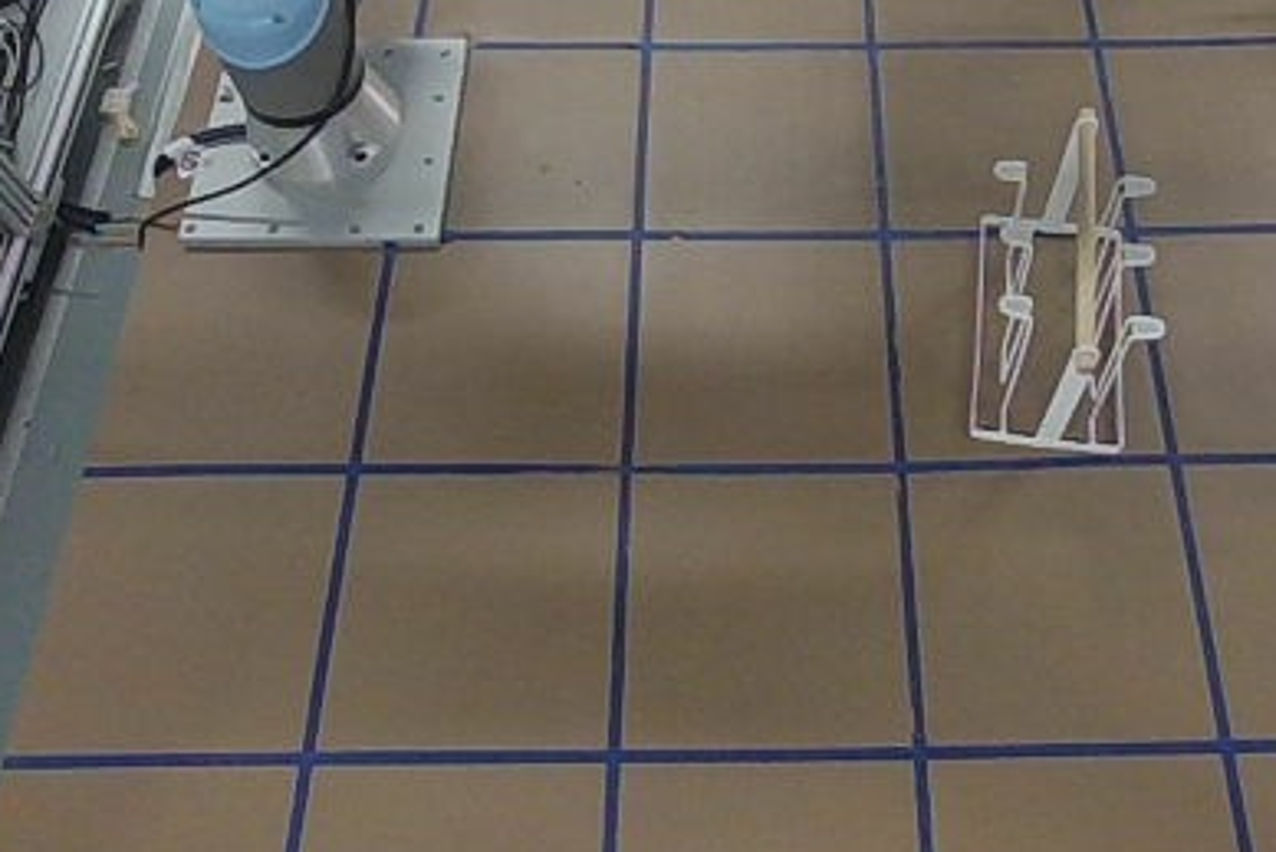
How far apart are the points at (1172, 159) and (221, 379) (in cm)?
93.7
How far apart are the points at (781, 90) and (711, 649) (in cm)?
58.1
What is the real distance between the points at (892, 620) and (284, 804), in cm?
49.4
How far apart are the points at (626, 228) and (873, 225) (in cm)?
24.1
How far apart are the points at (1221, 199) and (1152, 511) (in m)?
0.341
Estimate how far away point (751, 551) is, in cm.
102.7
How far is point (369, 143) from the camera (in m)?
1.174
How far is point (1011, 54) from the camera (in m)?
1.288
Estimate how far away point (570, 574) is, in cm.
101.8
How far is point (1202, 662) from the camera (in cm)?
97.5
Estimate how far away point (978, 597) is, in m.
1.003
